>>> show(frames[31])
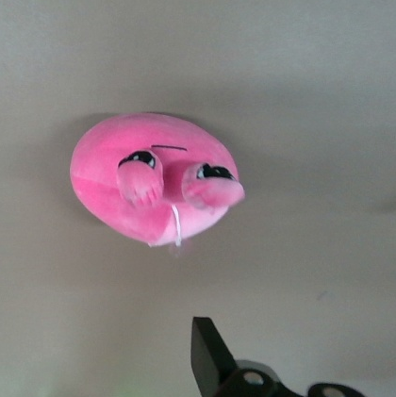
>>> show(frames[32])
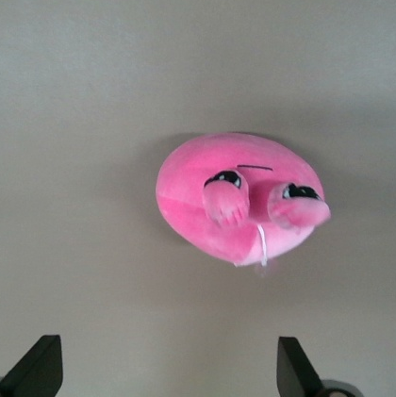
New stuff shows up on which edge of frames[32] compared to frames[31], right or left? Left
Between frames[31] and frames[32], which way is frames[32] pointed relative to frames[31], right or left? Left
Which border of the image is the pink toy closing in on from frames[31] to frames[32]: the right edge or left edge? Right edge
